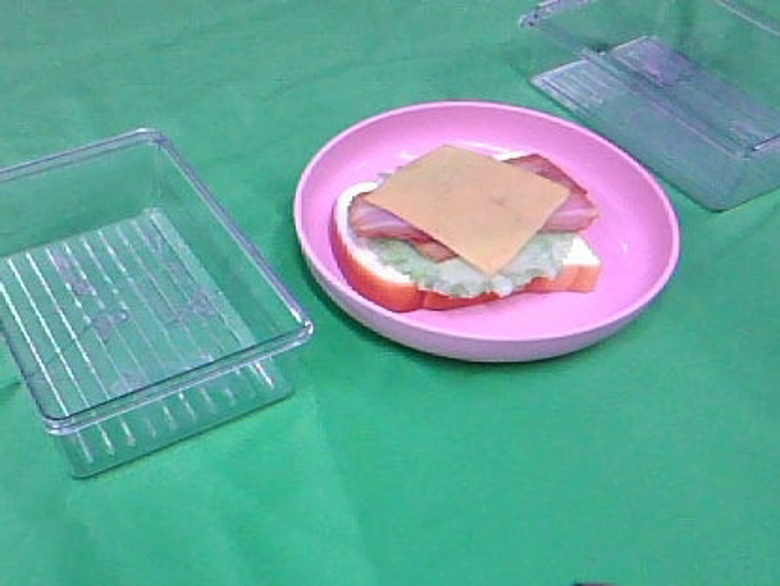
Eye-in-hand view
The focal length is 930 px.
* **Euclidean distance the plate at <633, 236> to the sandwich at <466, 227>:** 10.8 cm.
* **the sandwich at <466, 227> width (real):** 14.6 cm.
